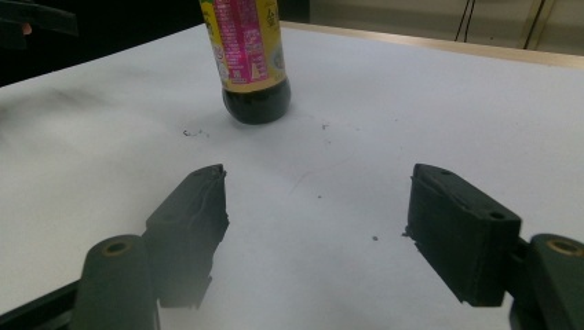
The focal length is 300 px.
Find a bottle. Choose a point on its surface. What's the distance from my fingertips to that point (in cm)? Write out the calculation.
Where the fingertips would meet: at (315, 182), depth: about 11.2 cm
Bottle: at (251, 58), depth: about 24.1 cm
Forward = object depth - fingertip depth = 24.1 - 11.2 = 12.9 cm
Right of the fingertips: about -4.1 cm
Down from the fingertips: about -9.2 cm
Distance = sqrt(forward^2 + right^2 + down^2) = sqrt(12.9^2 + (-4.1)^2 + (-9.2)^2) = 16.4 cm
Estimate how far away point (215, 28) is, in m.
0.23
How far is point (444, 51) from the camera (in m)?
0.38
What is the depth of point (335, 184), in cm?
20.8
